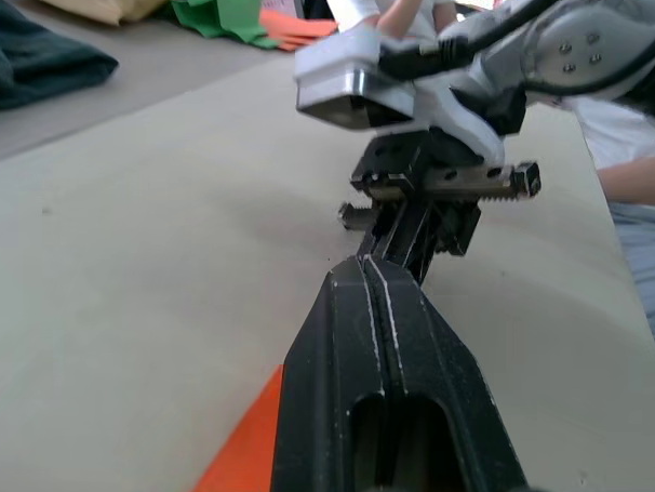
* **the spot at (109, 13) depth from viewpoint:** 495 millimetres
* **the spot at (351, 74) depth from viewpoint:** 172 millimetres
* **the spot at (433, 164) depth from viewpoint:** 207 millimetres
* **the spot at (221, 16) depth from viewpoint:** 582 millimetres
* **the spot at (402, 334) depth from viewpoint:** 65 millimetres
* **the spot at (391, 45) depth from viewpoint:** 175 millimetres
